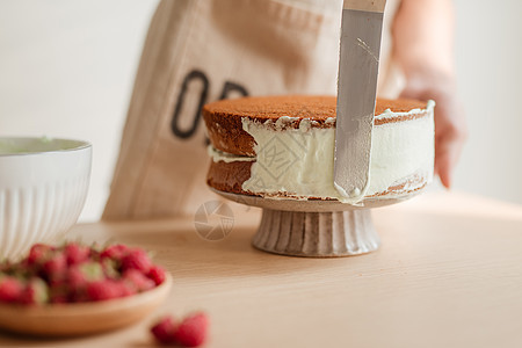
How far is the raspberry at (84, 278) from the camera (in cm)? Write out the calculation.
Edge pixels: (68, 283), (103, 271)
Physical size ~ 2.3 cm
Size in pixels = sqrt((103 - 68)**2 + (283 - 271)**2) = 37 px
Focal length ~ 1170 px
Distance from the camera = focal length * physical size / size in pixels = 1170 * 2.3 / 37 = 72.7 cm
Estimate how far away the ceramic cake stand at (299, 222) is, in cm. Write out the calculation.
Edge pixels: (212, 190), (410, 197)
Physical size ~ 16.0 cm
Size in pixels = sqrt((410 - 212)**2 + (197 - 190)**2) = 198 px
Distance from the camera = focal length * physical size / size in pixels = 1170 * 16.0 / 198 = 94.5 cm
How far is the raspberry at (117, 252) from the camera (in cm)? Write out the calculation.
Edge pixels: (103, 249), (128, 253)
Physical size ~ 1.8 cm
Size in pixels = sqrt((128 - 103)**2 + (253 - 249)**2) = 25 px
Distance from the camera = focal length * physical size / size in pixels = 1170 * 1.8 / 25 = 84.2 cm
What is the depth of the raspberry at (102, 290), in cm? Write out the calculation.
Edge pixels: (86, 292), (120, 288)
Physical size ~ 2.1 cm
Size in pixels = sqrt((120 - 86)**2 + (292 - 288)**2) = 34 px
Distance from the camera = focal length * physical size / size in pixels = 1170 * 2.1 / 34 = 72.3 cm
